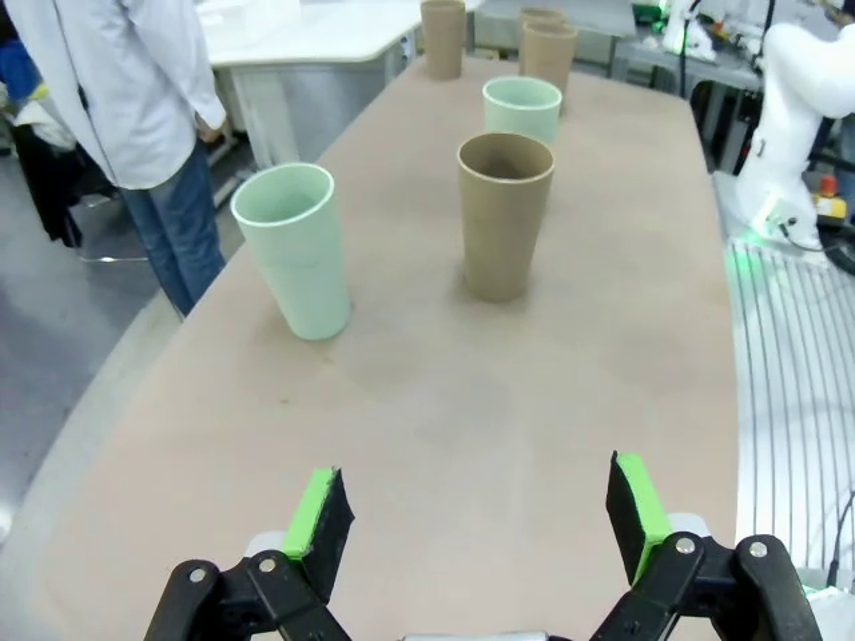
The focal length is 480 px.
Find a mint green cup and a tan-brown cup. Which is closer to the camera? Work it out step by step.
Mint green cup: at (313, 273), depth ≈ 41.5 cm
Tan-brown cup: at (502, 163), depth ≈ 45.6 cm
Comparison: 41.5 < 45.6
Answer: mint green cup
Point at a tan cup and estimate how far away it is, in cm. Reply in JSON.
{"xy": [548, 40], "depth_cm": 64.9}
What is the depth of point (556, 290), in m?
0.52
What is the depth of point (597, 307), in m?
0.51
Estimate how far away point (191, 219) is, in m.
1.16
